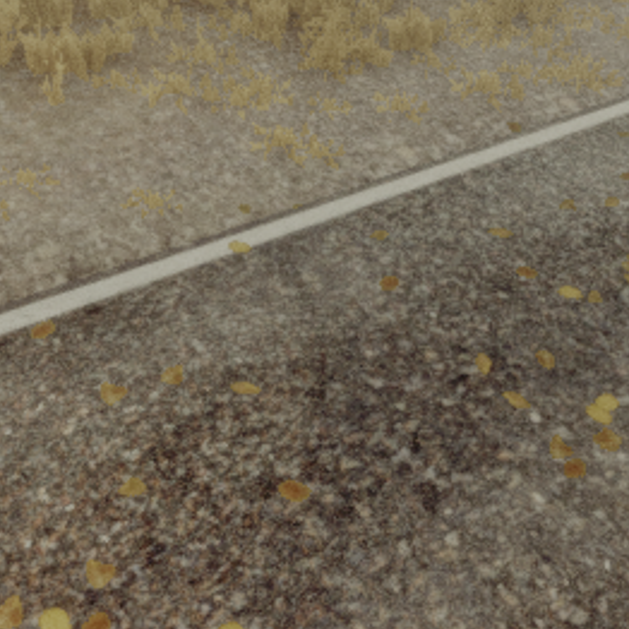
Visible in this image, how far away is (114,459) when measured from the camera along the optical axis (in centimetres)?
386

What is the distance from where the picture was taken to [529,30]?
27.1 ft

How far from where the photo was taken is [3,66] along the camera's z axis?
6.55 meters

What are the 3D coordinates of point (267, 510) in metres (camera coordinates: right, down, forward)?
(-0.22, 0.95, 3.73)

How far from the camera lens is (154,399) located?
13.6ft

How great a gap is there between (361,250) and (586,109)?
3.31m

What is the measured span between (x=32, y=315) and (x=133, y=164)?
1770 millimetres

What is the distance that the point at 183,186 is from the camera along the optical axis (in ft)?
18.9

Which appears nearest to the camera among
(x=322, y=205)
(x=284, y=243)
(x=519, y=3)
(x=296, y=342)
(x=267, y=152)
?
(x=296, y=342)

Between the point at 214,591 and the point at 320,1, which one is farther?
the point at 320,1

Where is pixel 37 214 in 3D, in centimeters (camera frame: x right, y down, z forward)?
(-188, -68, 536)

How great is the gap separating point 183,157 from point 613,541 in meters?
4.09

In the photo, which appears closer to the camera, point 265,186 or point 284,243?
point 284,243

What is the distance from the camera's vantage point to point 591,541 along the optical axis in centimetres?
376

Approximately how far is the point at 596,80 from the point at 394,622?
617cm

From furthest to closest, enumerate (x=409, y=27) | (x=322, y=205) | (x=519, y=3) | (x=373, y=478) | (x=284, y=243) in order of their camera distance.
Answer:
(x=519, y=3)
(x=409, y=27)
(x=322, y=205)
(x=284, y=243)
(x=373, y=478)

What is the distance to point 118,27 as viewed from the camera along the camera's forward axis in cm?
725

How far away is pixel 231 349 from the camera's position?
4449 mm

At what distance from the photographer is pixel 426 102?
6.76m

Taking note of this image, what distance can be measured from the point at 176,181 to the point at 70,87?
1.48 meters

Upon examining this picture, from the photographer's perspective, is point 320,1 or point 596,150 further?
point 320,1

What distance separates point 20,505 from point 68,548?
34cm

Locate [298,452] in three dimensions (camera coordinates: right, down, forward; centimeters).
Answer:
(-7, 72, 398)
